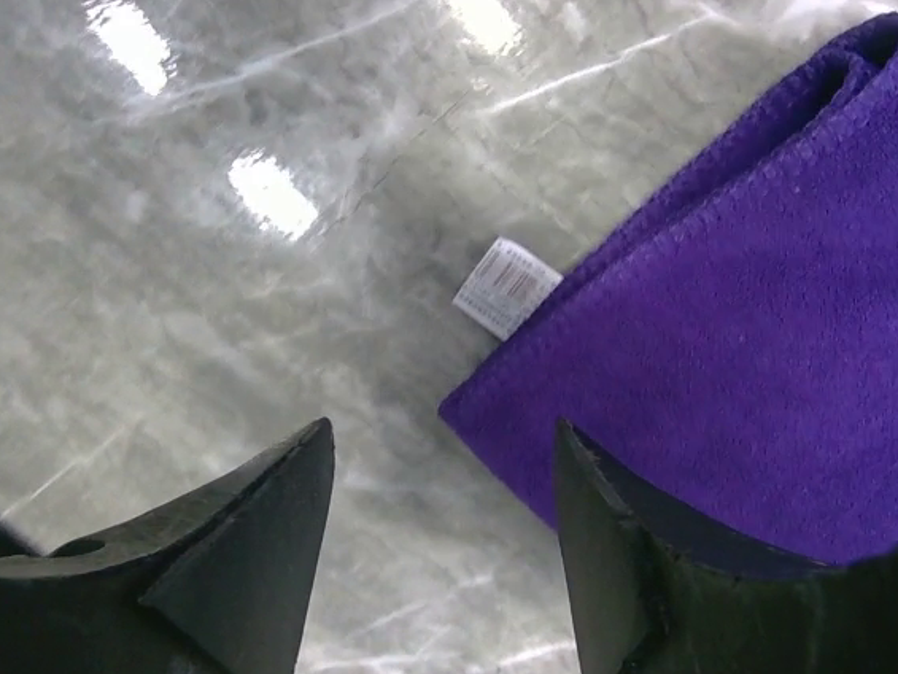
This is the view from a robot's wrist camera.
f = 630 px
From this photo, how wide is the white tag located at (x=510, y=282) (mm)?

19 mm

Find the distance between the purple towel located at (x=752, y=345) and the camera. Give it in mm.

162 mm

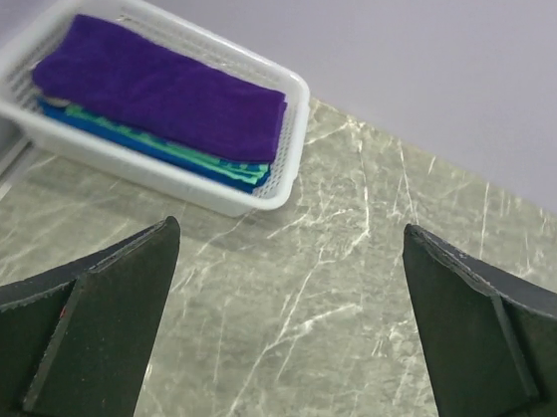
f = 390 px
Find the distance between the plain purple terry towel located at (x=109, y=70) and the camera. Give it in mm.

470 mm

